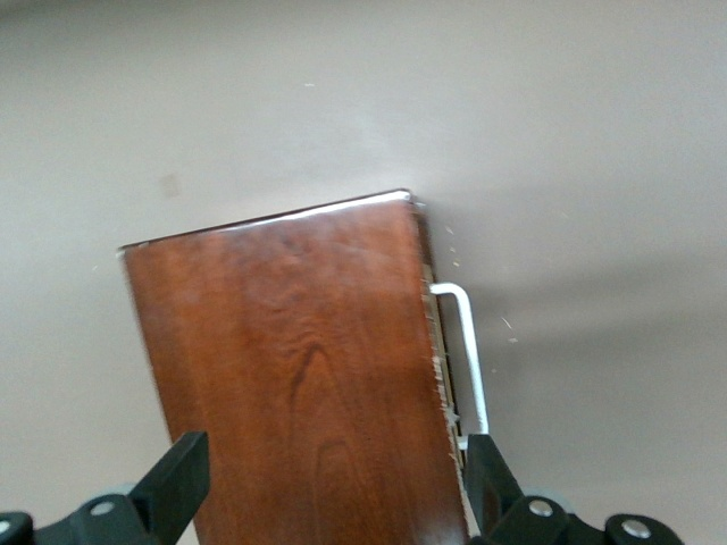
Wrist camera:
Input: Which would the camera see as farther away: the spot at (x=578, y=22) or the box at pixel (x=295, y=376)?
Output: The farther one is the spot at (x=578, y=22).
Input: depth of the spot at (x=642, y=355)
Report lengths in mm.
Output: Approximately 546 mm.
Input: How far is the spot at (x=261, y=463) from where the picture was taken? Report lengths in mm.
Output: Around 399 mm.
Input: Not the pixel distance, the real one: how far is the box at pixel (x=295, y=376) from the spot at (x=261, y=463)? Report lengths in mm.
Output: I get 93 mm.
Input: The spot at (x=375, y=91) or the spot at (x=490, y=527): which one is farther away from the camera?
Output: I think the spot at (x=375, y=91).
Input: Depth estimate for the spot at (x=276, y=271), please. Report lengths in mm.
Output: 369 mm, roughly.
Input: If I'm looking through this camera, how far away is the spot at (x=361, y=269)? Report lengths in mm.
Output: I'd estimate 360 mm.
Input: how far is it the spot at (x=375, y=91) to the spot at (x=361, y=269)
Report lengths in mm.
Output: Roughly 282 mm in a straight line.
